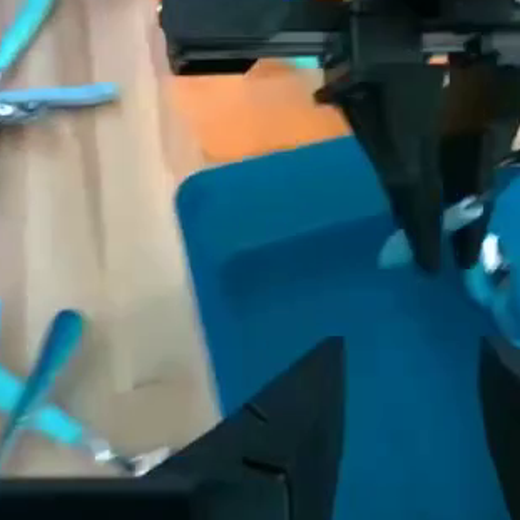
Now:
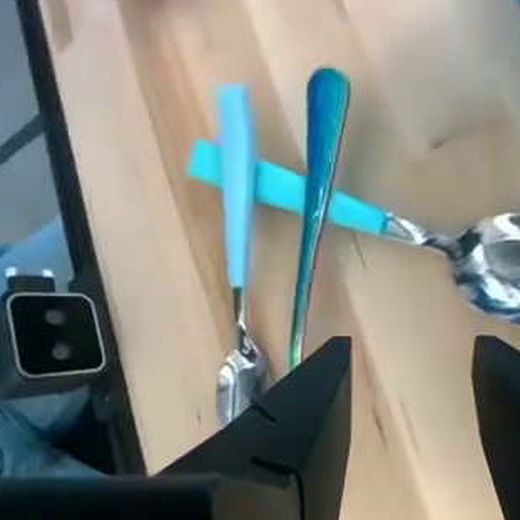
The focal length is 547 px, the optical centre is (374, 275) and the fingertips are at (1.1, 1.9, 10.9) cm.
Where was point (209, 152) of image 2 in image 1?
out of view
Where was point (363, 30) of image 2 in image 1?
[114, 288]
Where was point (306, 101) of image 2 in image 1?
[49, 329]
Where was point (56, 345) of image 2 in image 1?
out of view
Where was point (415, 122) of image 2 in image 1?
[127, 365]
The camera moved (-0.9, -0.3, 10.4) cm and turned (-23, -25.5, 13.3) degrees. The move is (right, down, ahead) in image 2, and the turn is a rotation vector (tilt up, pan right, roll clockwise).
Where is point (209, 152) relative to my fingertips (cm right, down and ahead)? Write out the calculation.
In image 1: out of view, so can't triangulate
Depth ≈ 25.5 cm
Right of the camera = (x − centre x) × depth / focal length = (209 − 374) × 25.5 / 547 = -7.7 cm
Down from the camera = (y − centre y) × depth / focal length = (152 − 275) × 25.5 / 547 = -5.7 cm
Offset = (right, down, depth) − fingertips = (-7.7, -5.7, 25.5) − (1.1, 1.9, 10.9) = (-8.8, -7.6, 14.6) cm
Would the fingertips close on that exact spot? no
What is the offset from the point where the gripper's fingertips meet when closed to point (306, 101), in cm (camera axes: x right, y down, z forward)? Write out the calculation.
In image 1: (49, 329)
Lens distortion: small
Without the rotation = (49, 329) rotated by (23, 25.5, -13.3) degrees = (315, 150)
Parallax in y = 150 − 101 = 49 px
Pixels from centre = 150 − 275 = -125 px
Depth = (focal length × move down − pixels from centre × move ahead) / parallax = (547 × (-0.3) − (-125) × 10.4) / 49 = (-164.1 − (-1300)) / 49 = 1135.9 / 49 = 23.2 cm
Right of the camera = (x − centre x) × depth / focal length = (306 − 374) × 23.2 / 547 = -2.9 cm
Down from the camera = (y − centre y) × depth / focal length = (101 − 275) × 23.2 / 547 = -7.4 cm
Offset = (right, down, depth) − fingertips = (-2.9, -7.4, 23.2) − (1.1, 1.9, 10.9) = (-4.0, -9.3, 12.3) cm
Would the fingertips close on that exact spot? no
